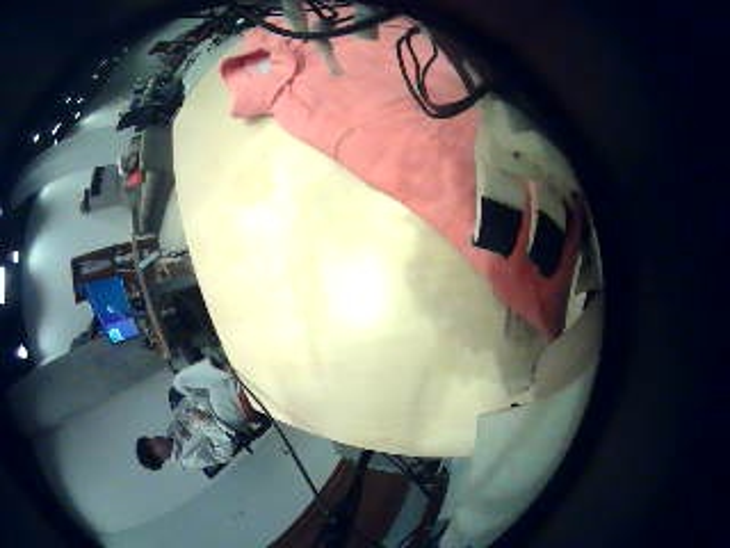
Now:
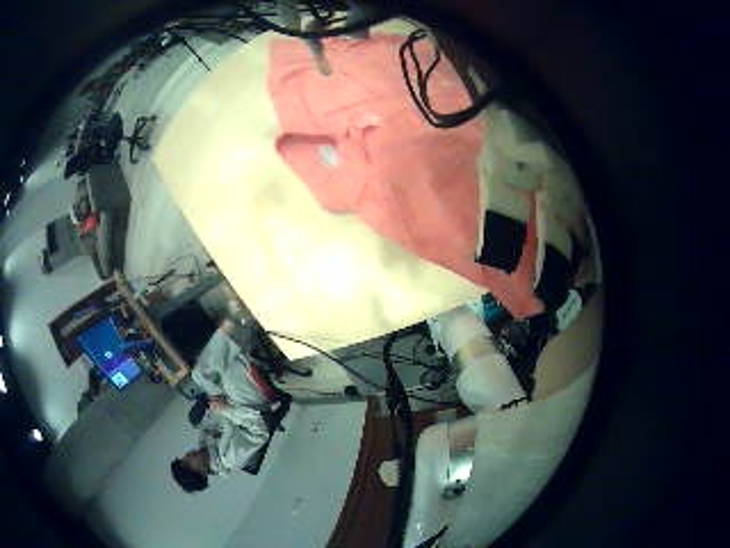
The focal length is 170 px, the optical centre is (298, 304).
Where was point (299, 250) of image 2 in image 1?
[279, 287]
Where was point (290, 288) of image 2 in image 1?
[260, 337]
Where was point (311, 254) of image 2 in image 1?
[294, 302]
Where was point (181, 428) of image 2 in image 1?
[161, 398]
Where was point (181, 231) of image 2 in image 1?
hidden
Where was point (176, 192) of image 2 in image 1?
[176, 167]
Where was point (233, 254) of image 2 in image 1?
[206, 261]
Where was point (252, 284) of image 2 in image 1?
[220, 307]
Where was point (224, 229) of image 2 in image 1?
[201, 224]
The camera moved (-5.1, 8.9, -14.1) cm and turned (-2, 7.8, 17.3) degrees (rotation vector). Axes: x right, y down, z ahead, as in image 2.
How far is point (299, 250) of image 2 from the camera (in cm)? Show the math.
Match in image 1: (279, 287)
Lens distortion: small
With the camera's turn undone = (279, 287) rotated by (2, -7.8, -17.3) degrees = (250, 291)
Disparity in x = 250 - 299 = -49 px
Pixels from centre = 250 - 298 = -48 px
Depth = (focal length * move right - pixels from centre * move ahead) / disparity = (170 * (-5.1) - (-48) * (-14.1)) / (-49) = (-867 - 676.8) / (-49) = -1543.8 / (-49) = 31.5 cm
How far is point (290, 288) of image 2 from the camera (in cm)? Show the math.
Match in image 1: (260, 337)
Lens distortion: small
With the camera's turn undone = (260, 337) rotated by (2, -7.8, -17.3) degrees = (247, 346)
Disparity in y = 346 - 288 = 58 px
Pixels from centre = 346 - 304 = 42 px
Depth = (focal length * move down - pixels from centre * move ahead) / disparity = (170 * 8.9 - 42 * (-14.1)) / 58 = (1513 - (-592.2)) / 58 = 2105.2 / 58 = 36.3 cm
